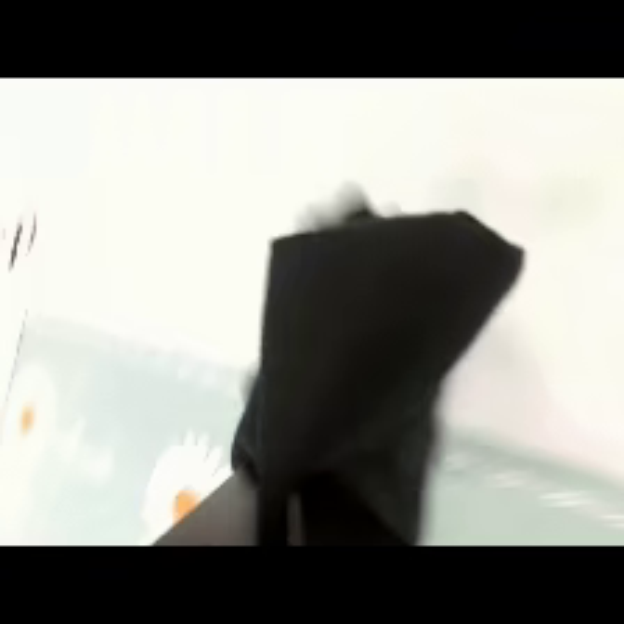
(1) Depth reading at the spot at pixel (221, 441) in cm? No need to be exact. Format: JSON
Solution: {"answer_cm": 54}
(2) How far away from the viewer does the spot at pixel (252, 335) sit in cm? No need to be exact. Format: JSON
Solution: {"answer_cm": 53}
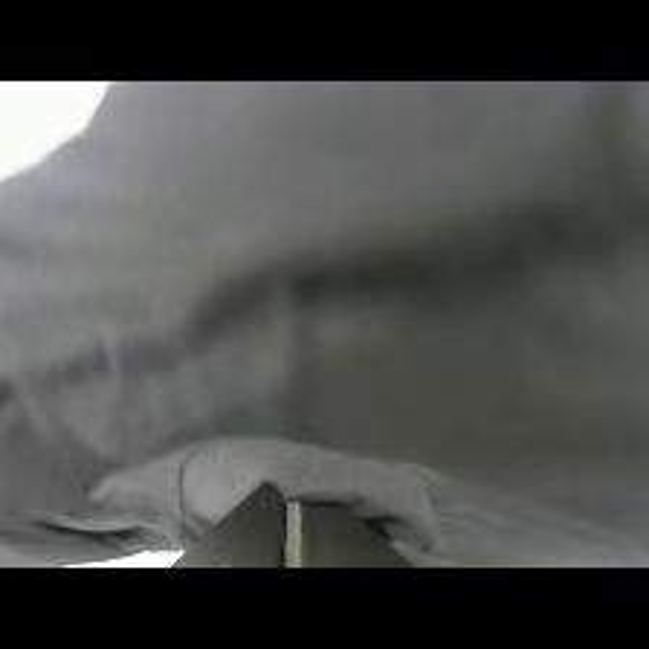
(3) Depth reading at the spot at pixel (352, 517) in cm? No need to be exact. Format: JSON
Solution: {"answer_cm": 16}
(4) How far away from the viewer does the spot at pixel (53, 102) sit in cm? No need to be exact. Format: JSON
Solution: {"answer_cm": 42}
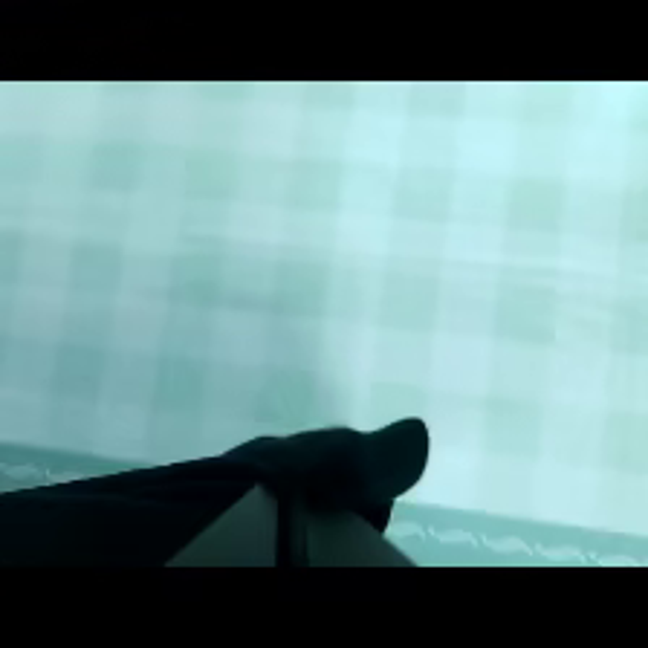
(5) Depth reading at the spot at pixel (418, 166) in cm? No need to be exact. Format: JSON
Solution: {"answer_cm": 51}
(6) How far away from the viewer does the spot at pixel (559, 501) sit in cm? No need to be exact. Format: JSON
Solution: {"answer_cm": 46}
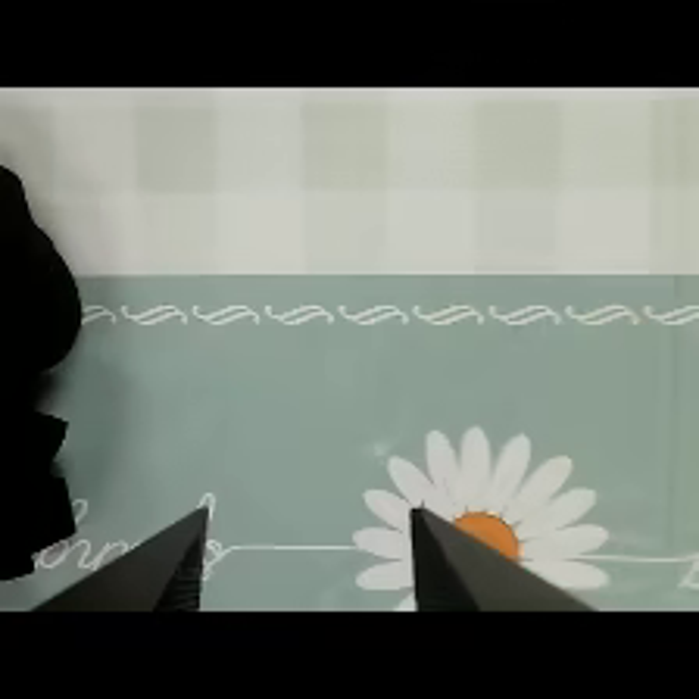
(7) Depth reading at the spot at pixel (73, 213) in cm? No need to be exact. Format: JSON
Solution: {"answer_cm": 36}
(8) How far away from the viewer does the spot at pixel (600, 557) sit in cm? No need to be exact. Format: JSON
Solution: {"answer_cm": 36}
